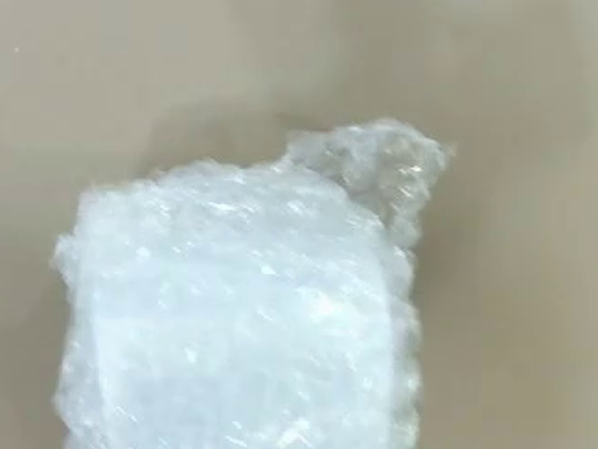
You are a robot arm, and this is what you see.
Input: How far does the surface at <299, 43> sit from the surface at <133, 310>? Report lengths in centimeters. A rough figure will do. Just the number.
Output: 9
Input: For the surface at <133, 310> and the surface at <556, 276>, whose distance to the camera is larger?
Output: surface at <556, 276>
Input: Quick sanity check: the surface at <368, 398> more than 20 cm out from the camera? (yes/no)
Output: no
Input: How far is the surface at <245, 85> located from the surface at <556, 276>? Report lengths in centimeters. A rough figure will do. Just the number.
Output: 10
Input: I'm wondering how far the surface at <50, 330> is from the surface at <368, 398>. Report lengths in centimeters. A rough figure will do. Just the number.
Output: 12
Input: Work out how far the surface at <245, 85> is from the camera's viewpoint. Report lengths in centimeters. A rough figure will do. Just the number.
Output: 17
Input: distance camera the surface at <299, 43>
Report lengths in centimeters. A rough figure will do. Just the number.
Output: 16
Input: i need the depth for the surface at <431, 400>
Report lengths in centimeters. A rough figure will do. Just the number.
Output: 18
